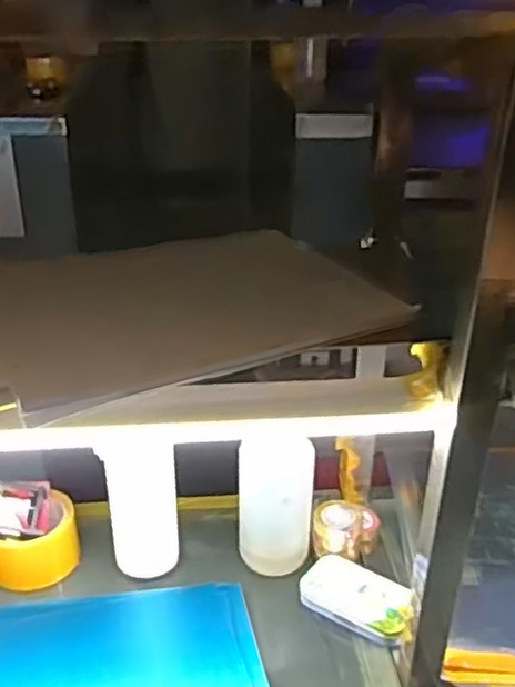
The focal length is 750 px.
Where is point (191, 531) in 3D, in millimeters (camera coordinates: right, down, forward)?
(-67, 193, 742)

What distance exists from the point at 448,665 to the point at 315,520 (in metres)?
0.190

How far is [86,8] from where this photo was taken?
6.042 feet

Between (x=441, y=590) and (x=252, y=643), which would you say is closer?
(x=441, y=590)

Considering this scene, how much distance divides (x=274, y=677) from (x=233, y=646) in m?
0.049

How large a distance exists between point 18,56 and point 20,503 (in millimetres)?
1298

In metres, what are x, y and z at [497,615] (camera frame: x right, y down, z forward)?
(0.235, 0.267, 0.707)

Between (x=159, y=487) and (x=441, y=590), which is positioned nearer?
(x=441, y=590)

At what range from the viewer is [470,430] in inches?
19.85

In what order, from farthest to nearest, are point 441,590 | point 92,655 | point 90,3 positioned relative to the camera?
point 90,3 → point 92,655 → point 441,590

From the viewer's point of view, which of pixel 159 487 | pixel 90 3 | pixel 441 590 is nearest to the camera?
pixel 441 590

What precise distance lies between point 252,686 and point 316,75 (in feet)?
4.661

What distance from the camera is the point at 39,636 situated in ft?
2.113

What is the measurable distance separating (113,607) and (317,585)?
0.645ft

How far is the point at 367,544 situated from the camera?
2.616 feet

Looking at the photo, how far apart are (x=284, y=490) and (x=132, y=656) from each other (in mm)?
210

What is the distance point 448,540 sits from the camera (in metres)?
0.550

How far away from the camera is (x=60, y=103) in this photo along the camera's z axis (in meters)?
1.480

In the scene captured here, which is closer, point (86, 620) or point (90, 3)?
point (86, 620)

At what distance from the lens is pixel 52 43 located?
1.795m

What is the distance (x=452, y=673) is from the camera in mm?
629

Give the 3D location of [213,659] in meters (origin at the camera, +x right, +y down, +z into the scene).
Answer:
(-0.038, 0.274, 0.619)

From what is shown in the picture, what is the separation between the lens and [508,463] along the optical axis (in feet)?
3.120
